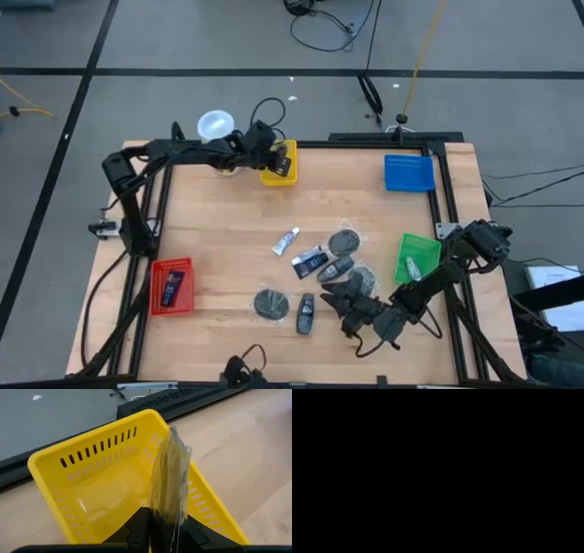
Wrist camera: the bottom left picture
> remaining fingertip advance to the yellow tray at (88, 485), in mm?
55 mm.
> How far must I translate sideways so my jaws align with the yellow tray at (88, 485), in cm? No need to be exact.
Left 6 cm.
